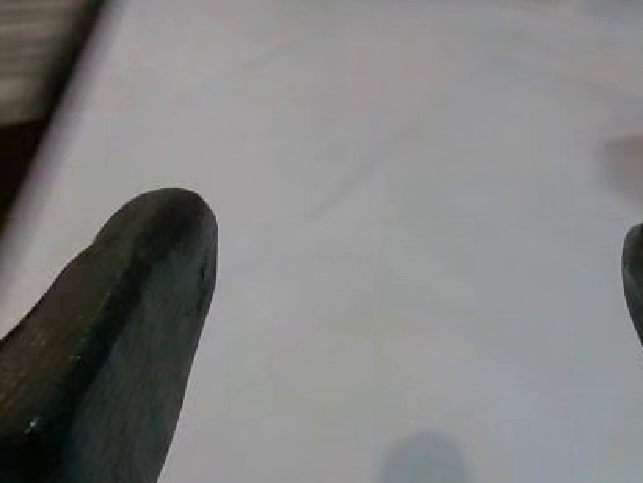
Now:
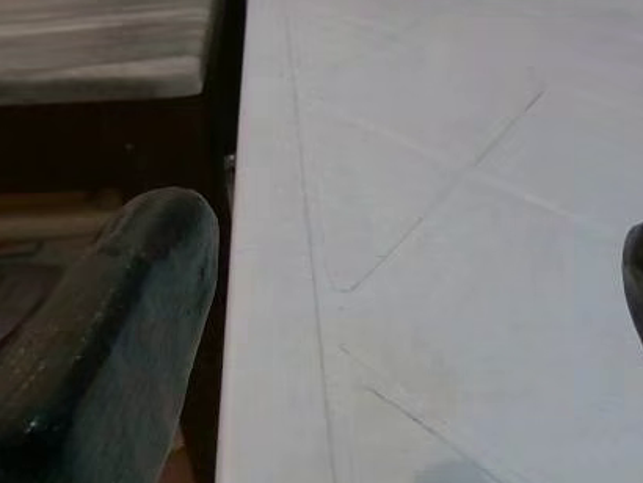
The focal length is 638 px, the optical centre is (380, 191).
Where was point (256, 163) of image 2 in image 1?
[67, 209]
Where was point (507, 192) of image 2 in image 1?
[357, 240]
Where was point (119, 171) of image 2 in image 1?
out of view
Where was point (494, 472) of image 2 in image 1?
out of view
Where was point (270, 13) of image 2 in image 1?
[136, 29]
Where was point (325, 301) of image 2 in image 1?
hidden
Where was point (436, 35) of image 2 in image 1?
[316, 54]
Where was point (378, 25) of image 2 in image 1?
[254, 44]
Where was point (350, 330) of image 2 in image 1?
hidden
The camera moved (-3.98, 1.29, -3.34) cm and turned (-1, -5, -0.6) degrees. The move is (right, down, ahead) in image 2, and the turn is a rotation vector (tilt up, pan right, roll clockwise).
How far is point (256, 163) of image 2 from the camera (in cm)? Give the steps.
In image 1: (67, 209)
Lens distortion: small
Corrected for the turn = (67, 209) rotated by (1, 5, 0.6) degrees = (133, 195)
Parallax in x = 133 - 256 = -123 px
Pixels from centre = 133 - 380 = -247 px
Depth = (focal length · move right - pixels from centre · move ahead) / parallax = (638 · (-3.98) - (-247) · (-3.34)) / (-123) = (-2539.24 - 824.98) / (-123) = -3364.22 / (-123) = 27.4 cm
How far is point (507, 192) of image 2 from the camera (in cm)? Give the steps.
In image 1: (357, 240)
Lens distortion: small
Corrected for the turn = (357, 240) rotated by (1, 5, 0.6) degrees = (412, 229)
Parallax in x = 412 - 507 = -95 px
Pixels from centre = 412 - 380 = 32 px
Depth = (focal length · move right - pixels from centre · move ahead) / parallax = (638 · (-3.98) - 32 · (-3.34)) / (-95) = (-2539.24 - (-106.88)) / (-95) = -2432.36 / (-95) = 25.6 cm
